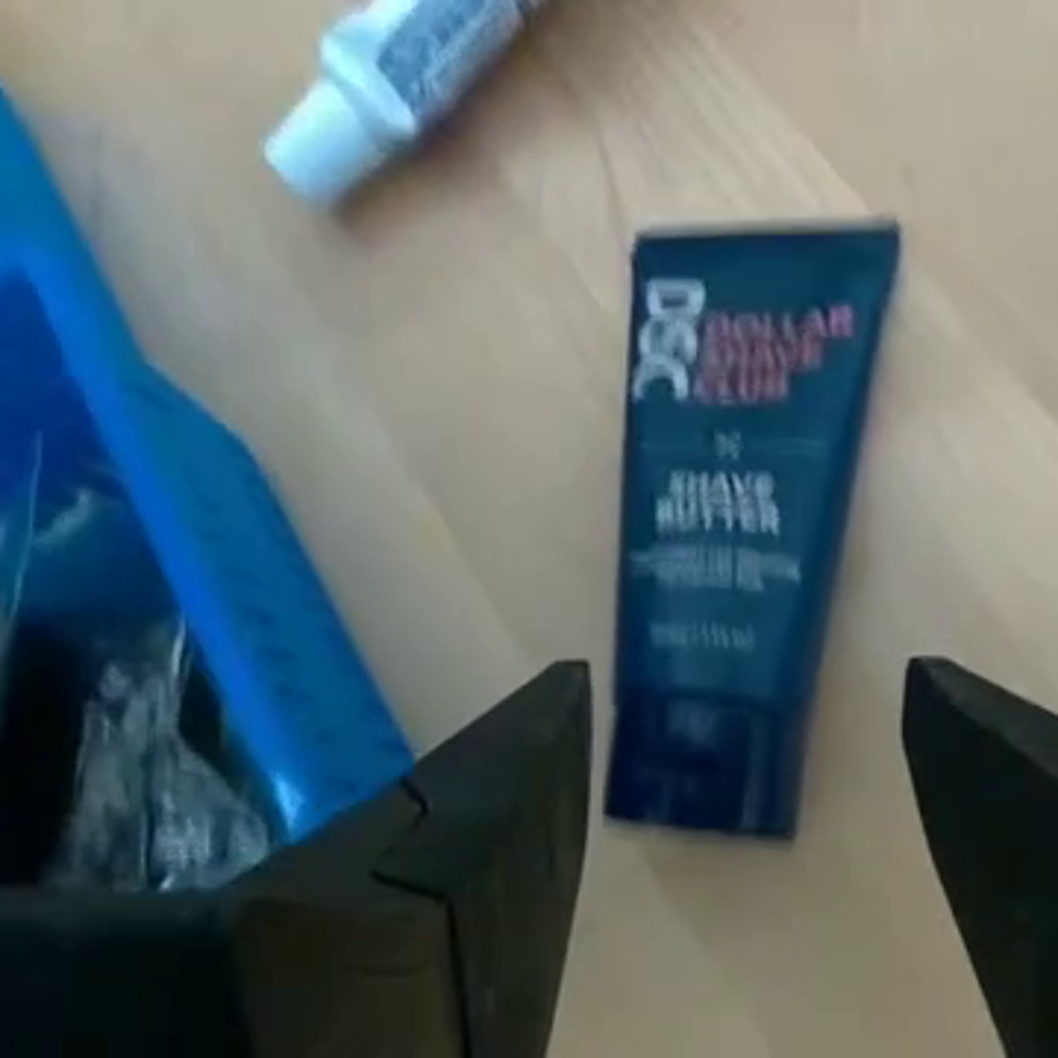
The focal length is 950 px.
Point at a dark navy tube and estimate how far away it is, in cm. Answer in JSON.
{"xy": [745, 515], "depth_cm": 13.7}
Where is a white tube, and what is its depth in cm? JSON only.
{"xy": [392, 69], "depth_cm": 16.8}
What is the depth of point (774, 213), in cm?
16.4
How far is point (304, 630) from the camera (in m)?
0.147
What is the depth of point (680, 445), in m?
0.146
